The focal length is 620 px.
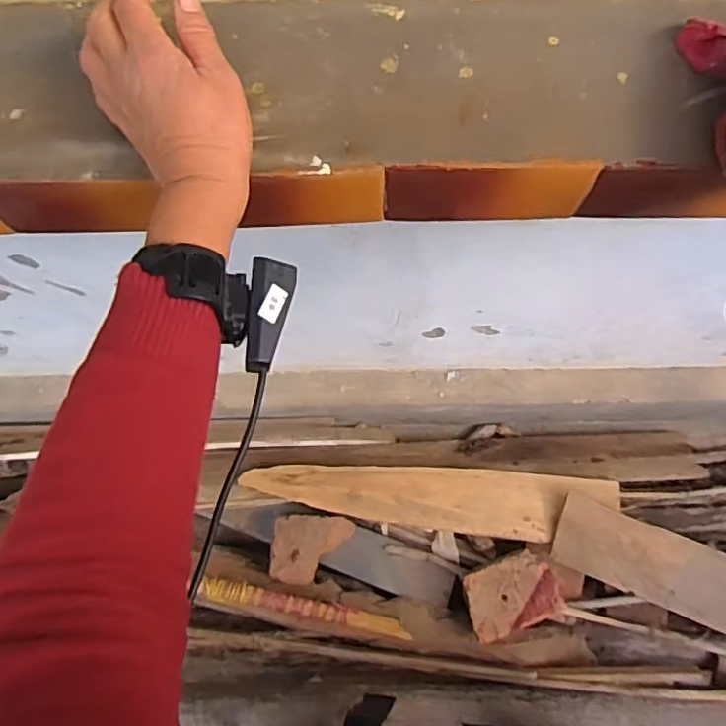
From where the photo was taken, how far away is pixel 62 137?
443mm

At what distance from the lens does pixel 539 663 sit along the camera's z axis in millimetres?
1070

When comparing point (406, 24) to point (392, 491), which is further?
point (392, 491)

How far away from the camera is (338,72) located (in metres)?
0.450

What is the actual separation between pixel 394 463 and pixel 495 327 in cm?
40.5

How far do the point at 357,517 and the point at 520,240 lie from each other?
0.657 m

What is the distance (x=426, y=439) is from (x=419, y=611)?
1.133ft

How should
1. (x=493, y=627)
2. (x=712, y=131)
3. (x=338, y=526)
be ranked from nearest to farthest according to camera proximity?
(x=712, y=131) < (x=493, y=627) < (x=338, y=526)

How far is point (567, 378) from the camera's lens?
1.109 m

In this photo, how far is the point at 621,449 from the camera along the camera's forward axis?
125.0cm

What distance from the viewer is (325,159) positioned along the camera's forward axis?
0.432m

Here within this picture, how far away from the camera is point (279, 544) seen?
112.6 cm

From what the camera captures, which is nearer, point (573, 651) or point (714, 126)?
point (714, 126)

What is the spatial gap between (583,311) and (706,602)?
1.951 ft

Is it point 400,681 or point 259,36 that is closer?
point 259,36

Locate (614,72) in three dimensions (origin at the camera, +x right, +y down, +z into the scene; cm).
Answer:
(17.9, -20.7, 44.4)

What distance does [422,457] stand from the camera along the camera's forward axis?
1.210m

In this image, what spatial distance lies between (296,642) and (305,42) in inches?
40.03

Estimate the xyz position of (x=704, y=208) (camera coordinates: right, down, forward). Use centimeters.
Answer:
(24.3, -11.0, 44.3)

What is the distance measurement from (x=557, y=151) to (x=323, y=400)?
2.481 feet

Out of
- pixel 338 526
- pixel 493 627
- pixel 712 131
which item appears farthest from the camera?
pixel 338 526

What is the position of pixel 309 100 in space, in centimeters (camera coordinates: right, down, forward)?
(-3.8, -18.7, 44.4)

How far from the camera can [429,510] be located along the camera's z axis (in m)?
1.146
